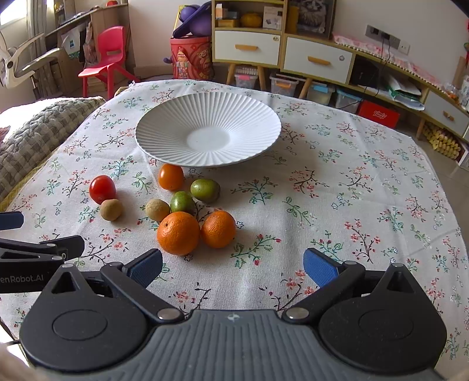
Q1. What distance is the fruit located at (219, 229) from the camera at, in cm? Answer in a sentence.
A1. The depth of the fruit located at (219, 229) is 19.4 cm.

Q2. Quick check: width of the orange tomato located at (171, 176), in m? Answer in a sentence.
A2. The physical width of the orange tomato located at (171, 176) comes out to 0.033 m.

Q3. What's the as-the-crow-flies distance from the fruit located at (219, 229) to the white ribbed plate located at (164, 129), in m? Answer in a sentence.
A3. The distance separating the fruit located at (219, 229) and the white ribbed plate located at (164, 129) is roughly 0.199 m.

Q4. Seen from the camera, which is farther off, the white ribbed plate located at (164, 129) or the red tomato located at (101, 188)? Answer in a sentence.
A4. Out of the white ribbed plate located at (164, 129) and the red tomato located at (101, 188), the one further from the camera is the white ribbed plate.

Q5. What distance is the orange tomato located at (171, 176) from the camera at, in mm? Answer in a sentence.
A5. Relative to the camera, the orange tomato located at (171, 176) sits at a depth of 246 mm.

